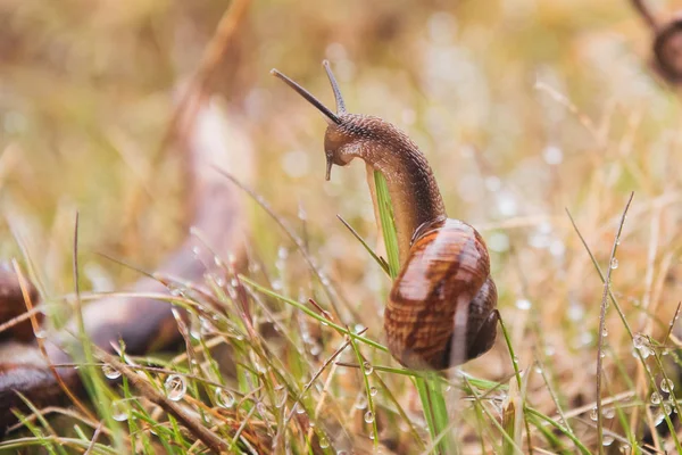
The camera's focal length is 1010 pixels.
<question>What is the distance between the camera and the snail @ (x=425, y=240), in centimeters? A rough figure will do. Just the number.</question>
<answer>14</answer>
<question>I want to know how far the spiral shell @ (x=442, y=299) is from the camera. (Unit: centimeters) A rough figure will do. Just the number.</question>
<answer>13</answer>
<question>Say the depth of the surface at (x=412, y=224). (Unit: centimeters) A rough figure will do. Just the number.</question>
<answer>15</answer>
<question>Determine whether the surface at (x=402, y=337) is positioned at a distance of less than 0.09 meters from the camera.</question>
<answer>no</answer>
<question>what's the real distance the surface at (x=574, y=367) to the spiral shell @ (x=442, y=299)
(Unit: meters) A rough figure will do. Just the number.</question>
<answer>0.07</answer>
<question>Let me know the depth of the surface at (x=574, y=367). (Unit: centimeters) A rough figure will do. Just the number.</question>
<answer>19</answer>
